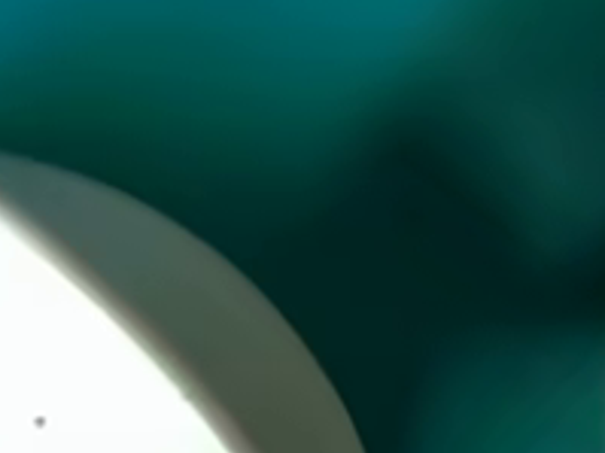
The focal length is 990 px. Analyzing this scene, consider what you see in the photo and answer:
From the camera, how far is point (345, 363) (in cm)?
12.8

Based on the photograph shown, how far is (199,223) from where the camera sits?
0.439ft

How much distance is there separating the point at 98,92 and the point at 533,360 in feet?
0.226

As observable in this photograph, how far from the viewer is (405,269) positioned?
0.406 feet

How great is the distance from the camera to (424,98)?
0.397 feet

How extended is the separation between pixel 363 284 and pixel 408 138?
20mm

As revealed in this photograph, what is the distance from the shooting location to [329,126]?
0.126 metres

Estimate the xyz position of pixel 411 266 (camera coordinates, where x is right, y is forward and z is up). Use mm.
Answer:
(14, 123, -5)

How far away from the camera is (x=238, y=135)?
5.15 inches

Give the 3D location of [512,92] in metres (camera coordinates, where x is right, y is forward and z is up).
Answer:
(0.025, 0.116, 0.016)

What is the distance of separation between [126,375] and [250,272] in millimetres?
21

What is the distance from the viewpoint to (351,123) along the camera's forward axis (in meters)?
0.125

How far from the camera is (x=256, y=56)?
12.9 centimetres

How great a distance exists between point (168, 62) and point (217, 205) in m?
0.020

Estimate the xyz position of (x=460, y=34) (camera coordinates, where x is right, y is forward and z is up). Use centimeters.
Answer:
(1.9, 11.8, 2.3)

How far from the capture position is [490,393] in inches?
4.75
